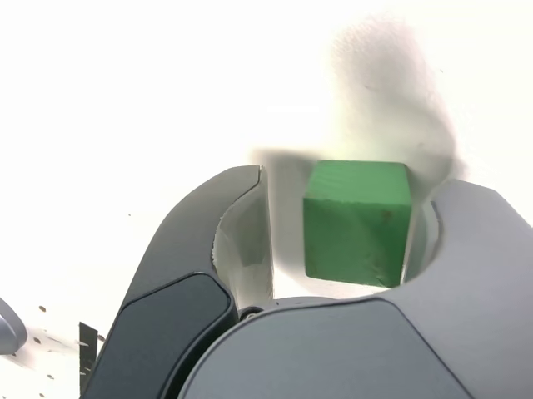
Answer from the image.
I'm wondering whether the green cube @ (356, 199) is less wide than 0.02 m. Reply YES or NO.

NO.

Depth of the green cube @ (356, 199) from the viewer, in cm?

12 cm or so.

